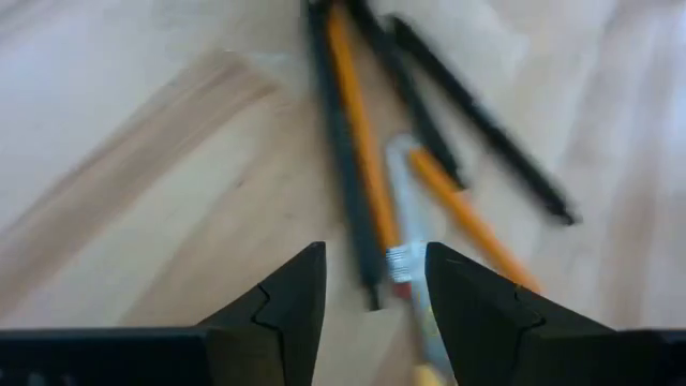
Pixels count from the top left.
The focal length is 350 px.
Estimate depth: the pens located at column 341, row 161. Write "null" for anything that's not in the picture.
156 mm

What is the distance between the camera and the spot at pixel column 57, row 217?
116 mm

